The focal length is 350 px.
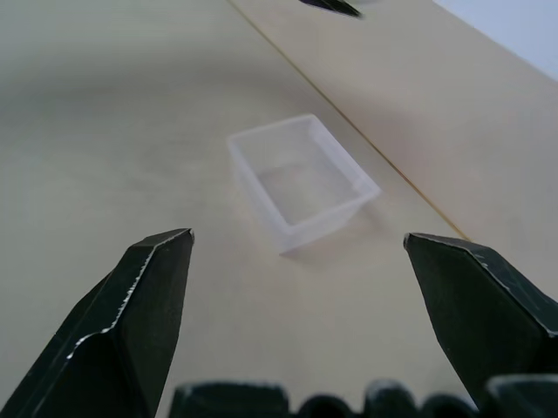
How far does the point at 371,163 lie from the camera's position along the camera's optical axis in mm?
323

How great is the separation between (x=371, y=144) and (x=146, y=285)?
31.0cm

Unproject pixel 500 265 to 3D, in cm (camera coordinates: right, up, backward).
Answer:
(4.7, -1.1, -7.0)

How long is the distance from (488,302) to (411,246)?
1.38 inches

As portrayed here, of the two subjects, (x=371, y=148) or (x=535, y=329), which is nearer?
(x=535, y=329)

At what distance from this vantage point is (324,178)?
288 mm

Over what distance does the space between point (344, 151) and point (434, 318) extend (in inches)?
8.49

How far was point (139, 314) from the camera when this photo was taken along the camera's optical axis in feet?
0.21

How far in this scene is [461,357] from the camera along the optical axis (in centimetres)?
7.6

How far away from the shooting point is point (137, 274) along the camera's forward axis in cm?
6.7

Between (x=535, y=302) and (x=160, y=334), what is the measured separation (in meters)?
0.07

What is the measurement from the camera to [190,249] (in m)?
0.10

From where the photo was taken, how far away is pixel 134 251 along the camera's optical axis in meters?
0.07

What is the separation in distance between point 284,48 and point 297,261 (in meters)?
0.30

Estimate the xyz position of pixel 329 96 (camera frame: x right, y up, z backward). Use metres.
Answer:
(0.062, 0.125, -0.380)

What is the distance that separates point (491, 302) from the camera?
6.7cm

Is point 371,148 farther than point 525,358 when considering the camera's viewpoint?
Yes

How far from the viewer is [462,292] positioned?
0.07 m

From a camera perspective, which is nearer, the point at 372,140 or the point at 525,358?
the point at 525,358

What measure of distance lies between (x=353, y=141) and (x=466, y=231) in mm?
130

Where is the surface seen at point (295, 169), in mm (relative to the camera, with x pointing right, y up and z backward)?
(18, 33, -288)
